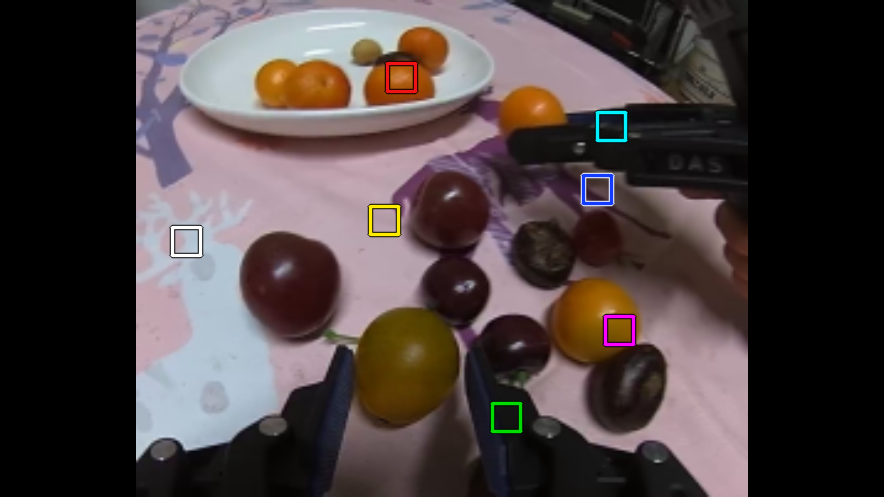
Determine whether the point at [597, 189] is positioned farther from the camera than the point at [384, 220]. Yes.
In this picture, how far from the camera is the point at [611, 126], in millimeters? 138
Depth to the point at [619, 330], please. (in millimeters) 139
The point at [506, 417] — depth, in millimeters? 81
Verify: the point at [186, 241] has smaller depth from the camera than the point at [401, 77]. Yes.
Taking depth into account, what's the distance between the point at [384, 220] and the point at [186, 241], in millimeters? 105
